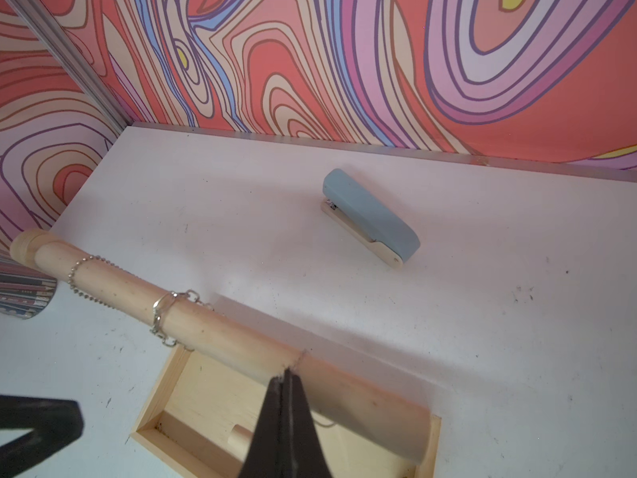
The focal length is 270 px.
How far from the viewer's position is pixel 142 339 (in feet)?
1.209

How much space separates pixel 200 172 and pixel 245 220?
0.518ft

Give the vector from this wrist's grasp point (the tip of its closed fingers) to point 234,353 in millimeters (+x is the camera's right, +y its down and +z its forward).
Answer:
(-26, -4, 17)

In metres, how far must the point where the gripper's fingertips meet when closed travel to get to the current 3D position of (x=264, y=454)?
0.033

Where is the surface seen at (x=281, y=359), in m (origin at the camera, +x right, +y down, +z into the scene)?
(-0.016, 0.046, 0.109)

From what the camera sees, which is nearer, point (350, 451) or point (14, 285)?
point (350, 451)

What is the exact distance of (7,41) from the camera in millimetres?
411

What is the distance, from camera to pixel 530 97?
0.396 meters

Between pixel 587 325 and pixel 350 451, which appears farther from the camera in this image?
pixel 587 325

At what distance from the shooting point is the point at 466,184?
0.436 metres

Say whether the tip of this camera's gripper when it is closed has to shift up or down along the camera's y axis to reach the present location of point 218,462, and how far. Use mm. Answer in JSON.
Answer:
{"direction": "down", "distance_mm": 189}

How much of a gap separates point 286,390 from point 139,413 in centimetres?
37.1

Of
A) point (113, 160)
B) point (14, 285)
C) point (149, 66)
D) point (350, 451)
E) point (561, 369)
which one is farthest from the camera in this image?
point (113, 160)

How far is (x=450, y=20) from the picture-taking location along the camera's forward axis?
1.133 ft

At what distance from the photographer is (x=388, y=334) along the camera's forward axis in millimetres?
348

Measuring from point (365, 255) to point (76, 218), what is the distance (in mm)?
570

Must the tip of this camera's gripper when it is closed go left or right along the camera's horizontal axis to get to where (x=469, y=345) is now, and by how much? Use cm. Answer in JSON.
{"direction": "right", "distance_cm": 18.4}

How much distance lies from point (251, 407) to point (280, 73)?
0.470 m

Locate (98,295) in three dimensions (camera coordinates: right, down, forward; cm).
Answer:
(-12.2, 2.9, 13.5)

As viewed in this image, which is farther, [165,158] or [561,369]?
[165,158]

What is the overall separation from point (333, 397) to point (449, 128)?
0.464 metres

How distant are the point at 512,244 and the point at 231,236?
40.4 cm

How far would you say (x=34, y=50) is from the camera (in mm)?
449

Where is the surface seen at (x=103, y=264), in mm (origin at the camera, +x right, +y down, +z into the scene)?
(-123, 13, 139)

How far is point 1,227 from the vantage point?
448 millimetres

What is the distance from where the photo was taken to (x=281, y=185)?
0.472 m

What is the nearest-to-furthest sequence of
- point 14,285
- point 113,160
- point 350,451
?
point 350,451 < point 14,285 < point 113,160
